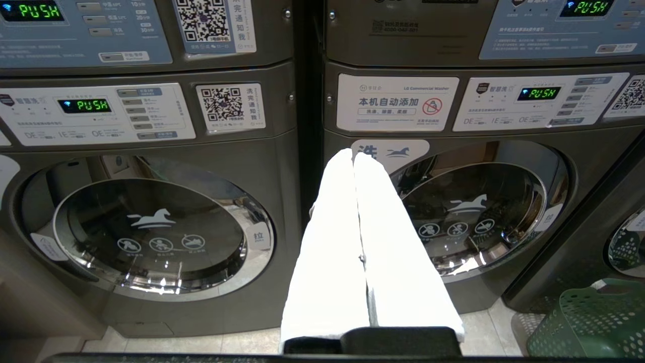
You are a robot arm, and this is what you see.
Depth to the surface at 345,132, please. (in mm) 597 mm.
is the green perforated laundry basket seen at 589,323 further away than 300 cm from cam No.
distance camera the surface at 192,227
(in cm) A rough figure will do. 76 cm.
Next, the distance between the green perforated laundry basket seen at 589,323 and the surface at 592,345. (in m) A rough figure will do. 0.11 m.
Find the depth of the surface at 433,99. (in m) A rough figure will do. 0.55 m.
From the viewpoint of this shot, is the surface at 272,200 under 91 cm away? Yes.
